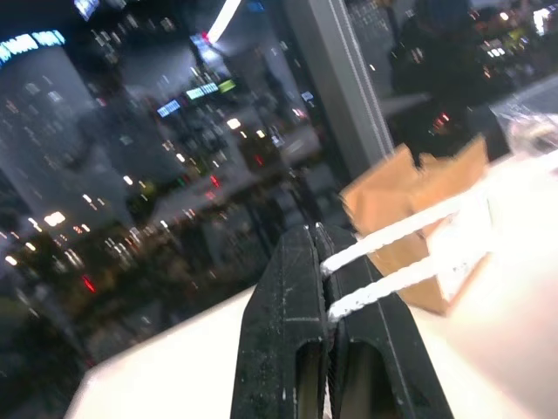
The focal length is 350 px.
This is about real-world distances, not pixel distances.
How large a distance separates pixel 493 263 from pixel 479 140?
14.1 centimetres

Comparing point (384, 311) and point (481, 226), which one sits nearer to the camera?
point (384, 311)

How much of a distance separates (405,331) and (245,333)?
2.9cm

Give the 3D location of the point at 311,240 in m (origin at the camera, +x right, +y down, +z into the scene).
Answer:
(0.008, 0.007, 0.083)

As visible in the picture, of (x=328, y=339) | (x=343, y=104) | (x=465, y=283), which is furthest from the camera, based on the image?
(x=343, y=104)

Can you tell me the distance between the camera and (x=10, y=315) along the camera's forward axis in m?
0.859

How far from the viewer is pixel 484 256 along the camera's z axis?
0.403 m

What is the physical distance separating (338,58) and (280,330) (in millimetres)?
856

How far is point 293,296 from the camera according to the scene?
65 mm

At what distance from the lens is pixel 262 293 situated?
6.8 cm

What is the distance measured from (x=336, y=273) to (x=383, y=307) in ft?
0.037

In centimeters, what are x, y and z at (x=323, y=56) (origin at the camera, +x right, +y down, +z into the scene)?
(10.8, -37.1, 82.5)

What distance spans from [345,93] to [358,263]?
832mm

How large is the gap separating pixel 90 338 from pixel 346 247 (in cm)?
101.4

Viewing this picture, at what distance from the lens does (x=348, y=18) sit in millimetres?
785

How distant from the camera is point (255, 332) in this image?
0.061 metres

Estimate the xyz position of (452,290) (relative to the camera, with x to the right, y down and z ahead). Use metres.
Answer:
(0.180, 0.084, 0.355)

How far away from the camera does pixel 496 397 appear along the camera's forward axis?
0.820 feet

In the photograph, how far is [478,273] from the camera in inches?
14.99

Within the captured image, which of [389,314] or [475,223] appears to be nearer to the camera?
[389,314]

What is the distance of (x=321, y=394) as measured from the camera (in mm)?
61

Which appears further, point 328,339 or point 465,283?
point 465,283

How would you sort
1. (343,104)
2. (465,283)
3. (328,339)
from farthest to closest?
(343,104) > (465,283) > (328,339)
